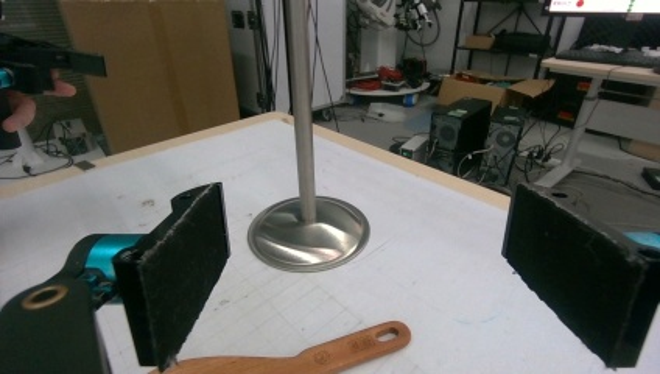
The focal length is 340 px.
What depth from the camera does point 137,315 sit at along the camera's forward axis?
0.202ft

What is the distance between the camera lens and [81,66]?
36.6 centimetres

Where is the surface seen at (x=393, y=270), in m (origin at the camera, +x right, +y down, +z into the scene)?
(0.066, 0.088, 0.354)

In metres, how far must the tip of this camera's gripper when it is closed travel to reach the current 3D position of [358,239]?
0.285

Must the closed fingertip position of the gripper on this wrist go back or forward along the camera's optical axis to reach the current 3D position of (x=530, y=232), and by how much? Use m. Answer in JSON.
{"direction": "back", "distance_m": 0.030}

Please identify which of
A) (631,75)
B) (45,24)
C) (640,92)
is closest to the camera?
(631,75)

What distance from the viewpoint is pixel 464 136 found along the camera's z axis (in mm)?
1718

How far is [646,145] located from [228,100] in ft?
8.107

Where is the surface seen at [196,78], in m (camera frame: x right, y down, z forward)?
(-0.756, -0.612, 1.918)

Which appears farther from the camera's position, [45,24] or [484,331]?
[45,24]

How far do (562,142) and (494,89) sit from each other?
56.8 centimetres

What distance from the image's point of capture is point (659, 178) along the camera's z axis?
167.2 cm

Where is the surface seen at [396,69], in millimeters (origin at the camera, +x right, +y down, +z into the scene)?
(610, -1077, 3112)

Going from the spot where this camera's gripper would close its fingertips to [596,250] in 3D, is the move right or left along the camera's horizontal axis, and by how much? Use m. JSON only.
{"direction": "right", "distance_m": 0.041}

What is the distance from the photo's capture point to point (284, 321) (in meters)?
0.301

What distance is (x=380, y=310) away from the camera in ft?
1.013

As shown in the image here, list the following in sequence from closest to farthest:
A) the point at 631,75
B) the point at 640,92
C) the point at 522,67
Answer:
1. the point at 631,75
2. the point at 640,92
3. the point at 522,67

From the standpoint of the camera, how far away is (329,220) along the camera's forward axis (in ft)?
1.391

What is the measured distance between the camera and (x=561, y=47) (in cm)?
262.0

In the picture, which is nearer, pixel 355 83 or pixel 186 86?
pixel 186 86

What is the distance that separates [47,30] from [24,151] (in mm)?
789

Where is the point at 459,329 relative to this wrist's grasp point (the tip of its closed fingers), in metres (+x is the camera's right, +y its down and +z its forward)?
(0.103, 0.117, 0.178)

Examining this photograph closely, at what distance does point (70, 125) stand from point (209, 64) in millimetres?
1010

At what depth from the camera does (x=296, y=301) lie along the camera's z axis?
32.0 centimetres

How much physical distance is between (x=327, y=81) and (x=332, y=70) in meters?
0.092

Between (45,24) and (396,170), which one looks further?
(45,24)

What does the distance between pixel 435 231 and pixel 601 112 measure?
177.0 cm
